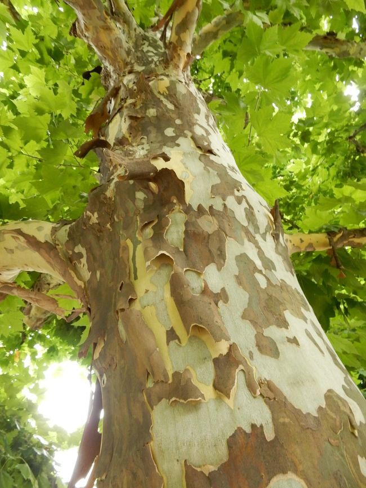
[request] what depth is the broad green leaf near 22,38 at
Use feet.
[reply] 8.2ft
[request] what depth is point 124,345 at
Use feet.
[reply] 3.7ft
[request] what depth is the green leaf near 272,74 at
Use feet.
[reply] 5.9ft
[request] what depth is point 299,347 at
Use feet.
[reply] 3.5ft
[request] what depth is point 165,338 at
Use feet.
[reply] 3.6ft
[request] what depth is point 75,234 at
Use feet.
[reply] 4.7ft
